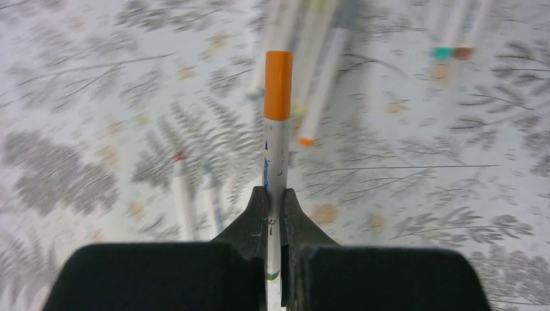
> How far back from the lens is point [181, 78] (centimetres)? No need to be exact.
24 centimetres
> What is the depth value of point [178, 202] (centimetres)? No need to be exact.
26 centimetres
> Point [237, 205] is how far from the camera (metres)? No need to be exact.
0.26 metres
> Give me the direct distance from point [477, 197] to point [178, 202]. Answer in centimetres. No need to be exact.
26 centimetres
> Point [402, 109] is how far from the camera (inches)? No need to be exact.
9 inches
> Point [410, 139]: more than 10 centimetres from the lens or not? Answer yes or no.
yes
